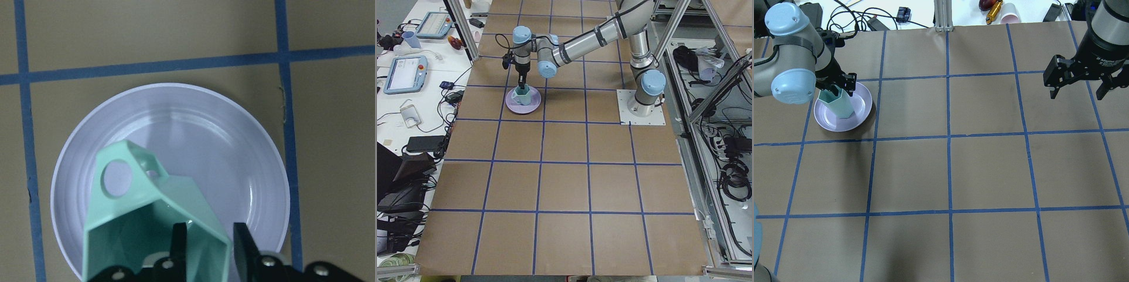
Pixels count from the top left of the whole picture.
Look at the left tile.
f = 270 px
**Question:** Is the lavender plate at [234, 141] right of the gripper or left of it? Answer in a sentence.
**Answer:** Compared with the jaws, the lavender plate at [234, 141] is off to the right.

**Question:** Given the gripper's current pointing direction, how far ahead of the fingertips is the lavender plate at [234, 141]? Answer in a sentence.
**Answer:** Along the gripper's pointing direction, the lavender plate at [234, 141] lies ahead of the fingertips by 8.6 cm.

